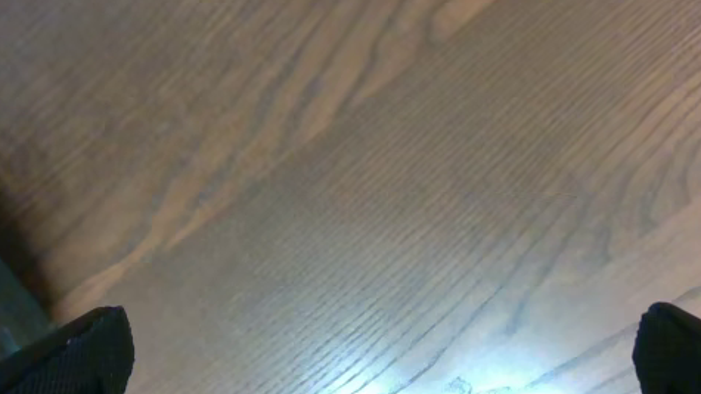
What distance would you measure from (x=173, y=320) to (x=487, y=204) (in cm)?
22.2

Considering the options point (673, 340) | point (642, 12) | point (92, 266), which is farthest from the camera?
point (92, 266)

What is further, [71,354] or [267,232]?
[267,232]

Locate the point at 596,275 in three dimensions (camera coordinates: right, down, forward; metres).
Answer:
(0.159, 0.051, 0.301)

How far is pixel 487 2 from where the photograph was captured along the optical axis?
0.963 feet

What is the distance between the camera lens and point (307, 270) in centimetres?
31.9

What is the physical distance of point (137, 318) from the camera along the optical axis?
1.093 ft

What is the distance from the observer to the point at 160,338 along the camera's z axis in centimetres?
33.3

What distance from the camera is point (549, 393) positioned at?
0.311 metres

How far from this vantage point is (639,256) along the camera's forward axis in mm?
297

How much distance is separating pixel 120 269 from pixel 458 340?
0.229 m

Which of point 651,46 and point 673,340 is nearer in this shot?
point 673,340

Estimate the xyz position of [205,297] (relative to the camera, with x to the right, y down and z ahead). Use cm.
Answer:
(-9.5, 6.6, 32.7)

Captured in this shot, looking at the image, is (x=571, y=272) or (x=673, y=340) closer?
(x=673, y=340)

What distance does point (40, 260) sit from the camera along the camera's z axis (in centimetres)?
33.6

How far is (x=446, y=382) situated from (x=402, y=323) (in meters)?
0.049

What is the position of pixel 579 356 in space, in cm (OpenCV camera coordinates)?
(14.9, 10.4, 30.7)

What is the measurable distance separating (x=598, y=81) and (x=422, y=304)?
182 millimetres

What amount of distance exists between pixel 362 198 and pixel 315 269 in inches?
2.20

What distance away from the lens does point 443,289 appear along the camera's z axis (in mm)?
311

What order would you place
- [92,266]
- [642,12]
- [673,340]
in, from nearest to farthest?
[673,340] → [642,12] → [92,266]

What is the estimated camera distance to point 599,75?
290 millimetres

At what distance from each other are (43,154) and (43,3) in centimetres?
9.9
